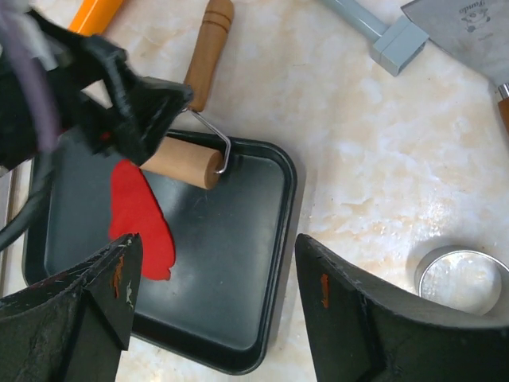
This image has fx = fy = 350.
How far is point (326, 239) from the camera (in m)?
0.34
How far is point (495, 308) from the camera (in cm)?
28.4
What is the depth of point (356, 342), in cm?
8.1
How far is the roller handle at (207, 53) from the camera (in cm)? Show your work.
Physical size ~ 2.6 cm
Opposite edges: (194, 50), (219, 57)
Size in pixels = sqrt((219 - 194)**2 + (57 - 50)**2) = 26 px
Depth = focal length * physical size / size in pixels = 350 * 2.6 / 26 = 35.0 cm
